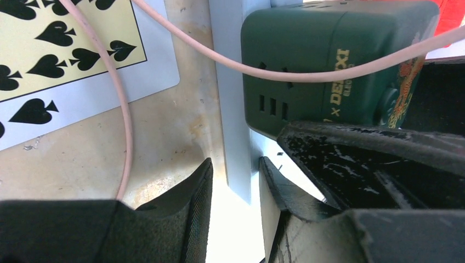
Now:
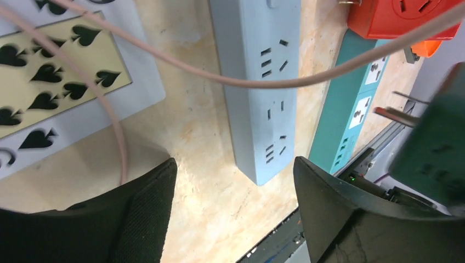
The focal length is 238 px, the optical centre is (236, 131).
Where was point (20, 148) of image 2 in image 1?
[11, 120]
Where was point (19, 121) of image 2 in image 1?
[14, 86]
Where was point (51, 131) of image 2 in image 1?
[51, 104]
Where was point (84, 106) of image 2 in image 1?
[92, 80]
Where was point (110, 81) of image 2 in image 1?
[124, 55]
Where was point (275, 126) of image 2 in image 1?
hidden
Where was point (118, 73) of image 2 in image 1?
[132, 47]
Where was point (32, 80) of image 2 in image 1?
[37, 38]
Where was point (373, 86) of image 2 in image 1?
hidden
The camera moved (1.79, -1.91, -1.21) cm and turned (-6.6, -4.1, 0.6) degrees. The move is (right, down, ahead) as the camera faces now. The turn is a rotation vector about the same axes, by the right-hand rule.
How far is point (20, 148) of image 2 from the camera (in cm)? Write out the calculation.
Match in image 1: (11, 120)
Lens distortion: small
Corrected for the turn = (11, 120) rotated by (6.6, 4.1, -0.6) degrees = (39, 96)
Parallax in y = 96 - 148 = -52 px
Pixels from centre = 96 - 131 = -35 px
Depth = (focal length * move down - pixels from centre * move ahead) / parallax = (238 * (-1.91) - (-35) * (-1.21)) / (-52) = (-454.58 - 42.35) / (-52) = -496.93 / (-52) = 9.6 cm
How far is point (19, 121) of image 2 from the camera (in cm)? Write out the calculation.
Match in image 1: (14, 86)
Lens distortion: small
Corrected for the turn = (14, 86) rotated by (6.6, 4.1, -0.6) degrees = (38, 63)
Parallax in y = 63 - 121 = -58 px
Pixels from centre = 63 - 131 = -68 px
Depth = (focal length * move down - pixels from centre * move ahead) / parallax = (238 * (-1.91) - (-68) * (-1.21)) / (-58) = (-454.58 - 82.28) / (-58) = -536.86 / (-58) = 9.3 cm
